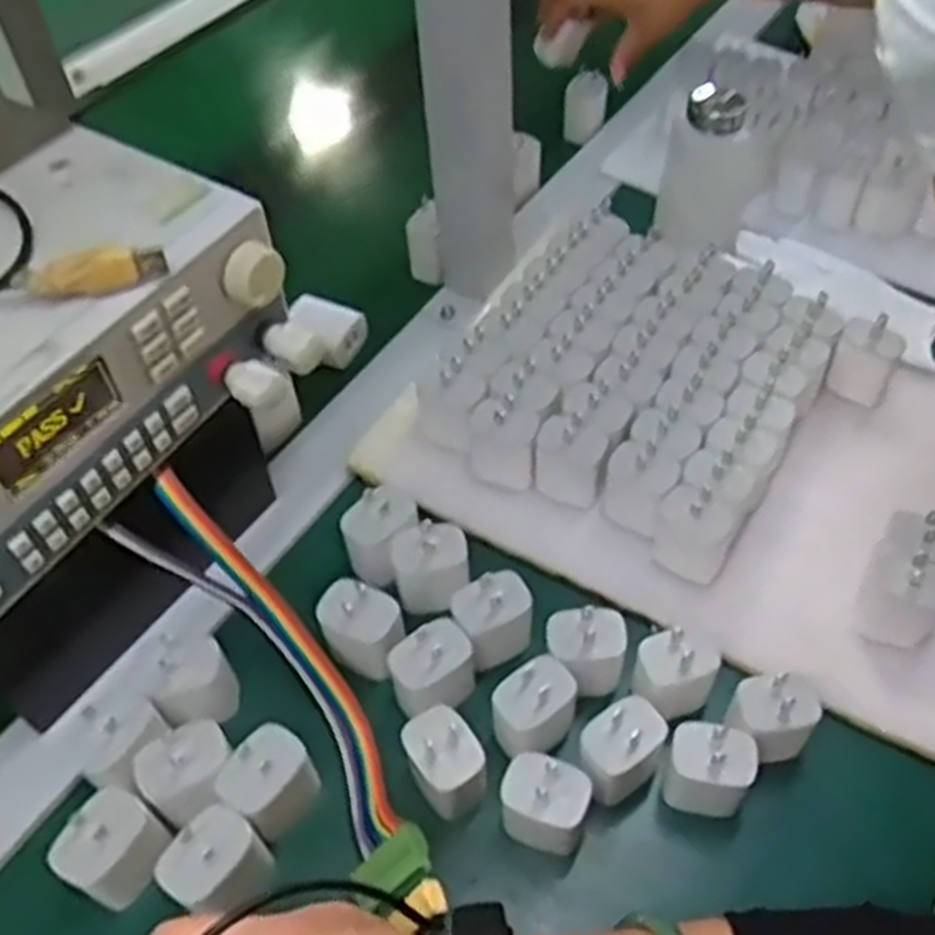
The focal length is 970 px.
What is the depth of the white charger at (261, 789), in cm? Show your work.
Edge pixels: (300, 739), (234, 810)
Physical span ≈ 4.7 cm
Span in the image = √((300 − 234)² + (810 − 739)²) = 97 px
Depth = focal length × physical span / span in the image = 970 × 4.7 / 97 = 47.0 cm
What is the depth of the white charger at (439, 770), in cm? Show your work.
Edge pixels: (420, 713), (472, 808)
Physical span ≈ 5.4 cm
Span in the image = √((472 − 420)² + (808 − 713)²) = 108 px
Depth = focal length × physical span / span in the image = 970 × 5.4 / 108 = 48.5 cm
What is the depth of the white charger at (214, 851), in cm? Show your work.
Edge pixels: (172, 900), (250, 823)
Physical span ≈ 5.0 cm
Span in the image = √((250 − 172)² + (900 − 823)²) = 110 px
Depth = focal length × physical span / span in the image = 970 × 5.0 / 110 = 44.1 cm
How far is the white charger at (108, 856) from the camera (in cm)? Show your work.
Edge pixels: (143, 802), (79, 892)
Physical span ≈ 5.1 cm
Span in the image = √((143 − 79)² + (892 − 802)²) = 110 px
Depth = focal length × physical span / span in the image = 970 × 5.1 / 110 = 45.0 cm
